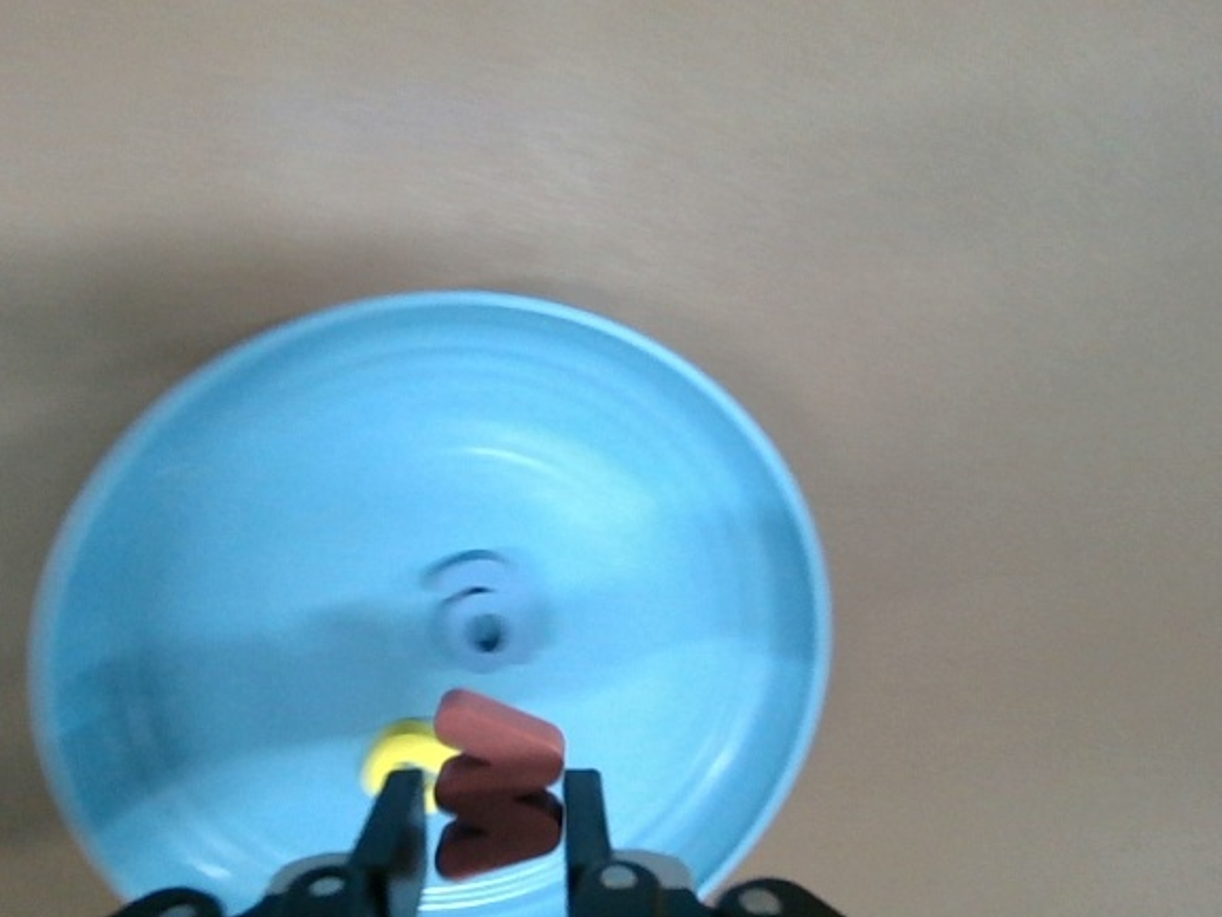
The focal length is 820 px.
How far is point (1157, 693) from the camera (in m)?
0.283
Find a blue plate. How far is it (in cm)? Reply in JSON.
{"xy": [223, 550], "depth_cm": 20.5}
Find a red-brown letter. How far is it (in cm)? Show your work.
Position in the image: (495, 773)
Edge pixels: (500, 703), (500, 869)
Apparent size = 869 − 703 = 166 px
Real size ≈ 3.1 cm
Distance = focal length × real size / apparent size = 820 × 3.1 / 166 = 15.3 cm
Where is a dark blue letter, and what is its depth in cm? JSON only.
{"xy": [482, 618], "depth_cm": 22.1}
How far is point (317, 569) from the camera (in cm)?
21.3
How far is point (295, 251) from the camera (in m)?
0.196
